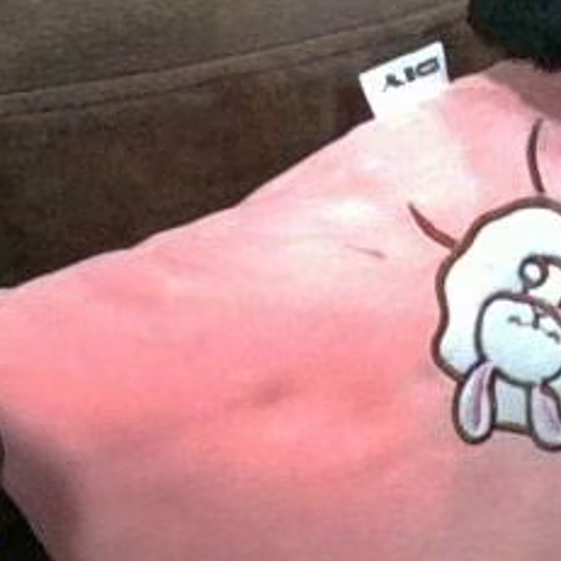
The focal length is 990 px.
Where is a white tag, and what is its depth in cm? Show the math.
Location: (404, 83)
Opposite edges: (366, 99), (445, 66)
Apparent size = √((445 − 366)² + (99 − 66)²) = 86 px
Real size ≈ 2.9 cm
Depth = focal length × real size / apparent size = 990 × 2.9 / 86 = 33.4 cm
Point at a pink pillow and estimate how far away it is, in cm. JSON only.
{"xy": [307, 423], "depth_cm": 29.0}
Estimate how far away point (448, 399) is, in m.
0.30
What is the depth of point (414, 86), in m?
0.32
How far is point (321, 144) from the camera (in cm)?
33.0
